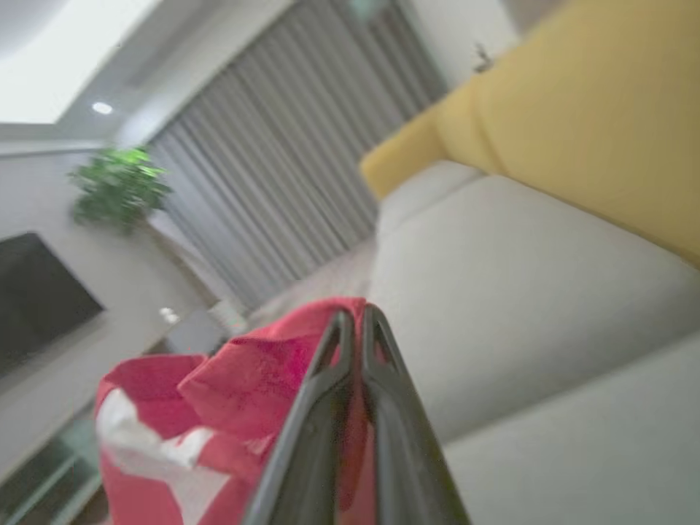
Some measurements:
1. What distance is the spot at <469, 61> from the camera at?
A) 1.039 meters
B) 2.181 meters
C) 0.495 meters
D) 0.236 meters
B) 2.181 meters
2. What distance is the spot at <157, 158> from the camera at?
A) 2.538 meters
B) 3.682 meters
B) 3.682 meters
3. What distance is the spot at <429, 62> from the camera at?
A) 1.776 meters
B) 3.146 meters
B) 3.146 meters
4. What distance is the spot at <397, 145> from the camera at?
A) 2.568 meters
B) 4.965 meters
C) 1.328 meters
A) 2.568 meters
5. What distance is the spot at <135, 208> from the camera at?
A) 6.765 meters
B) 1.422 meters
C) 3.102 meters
C) 3.102 meters
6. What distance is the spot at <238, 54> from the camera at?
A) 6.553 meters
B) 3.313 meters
B) 3.313 meters
